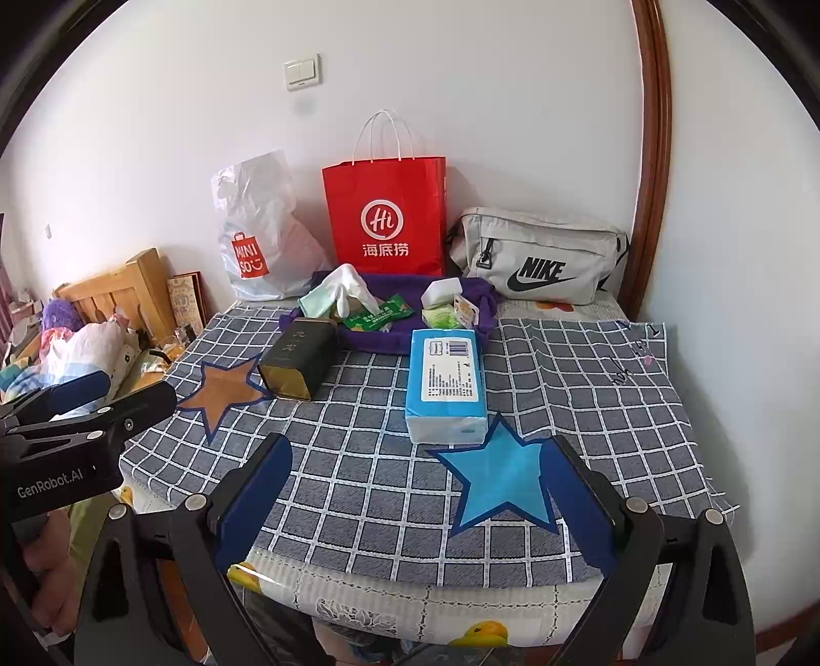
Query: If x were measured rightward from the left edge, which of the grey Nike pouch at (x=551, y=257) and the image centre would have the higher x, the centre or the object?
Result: The object.
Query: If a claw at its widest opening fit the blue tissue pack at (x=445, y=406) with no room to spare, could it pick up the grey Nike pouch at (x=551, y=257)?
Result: No.
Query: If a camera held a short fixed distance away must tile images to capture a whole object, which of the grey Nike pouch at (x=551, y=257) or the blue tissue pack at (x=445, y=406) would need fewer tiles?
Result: The blue tissue pack.
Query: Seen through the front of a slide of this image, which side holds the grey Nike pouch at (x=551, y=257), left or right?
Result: Right.
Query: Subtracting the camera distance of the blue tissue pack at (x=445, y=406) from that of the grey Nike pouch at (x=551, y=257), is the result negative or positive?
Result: Positive.
